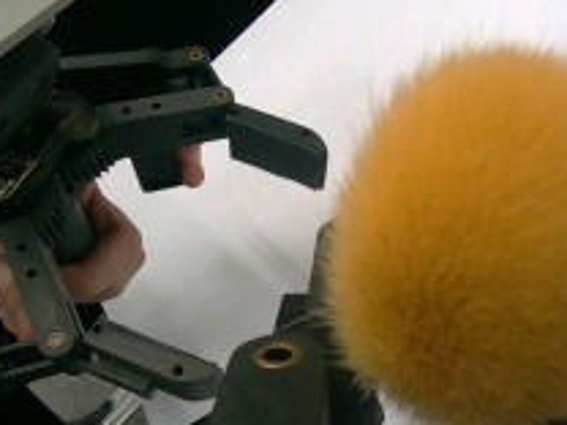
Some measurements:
Compare the depth of pixel [151, 388] and pixel [124, 143]; which is closer to the camera? Reply in plain English. -> Pixel [151, 388] is the nearer one.
Compare the depth of pixel [462, 14] and pixel [6, 20]; which is closer to the camera? Reply in plain English. -> Pixel [6, 20] is the nearer one.
Compare the depth of pixel [478, 262] and pixel [273, 235]; which is closer to the camera? Reply in plain English. -> Pixel [478, 262] is the nearer one.
please estimate depth for pixel [53, 145]
Report lengths in mm. Reply in plain English. -> I'd estimate 215 millimeters.
Pixel [124, 143] and pixel [273, 235]: distance (mm)? Reply in plain English. -> Best guess: 143 millimeters.
Tell me how far it is between pixel [462, 14] and pixel [478, 262]. Report lengths in mm. Reply in plain English. -> Roughly 359 millimeters in a straight line.
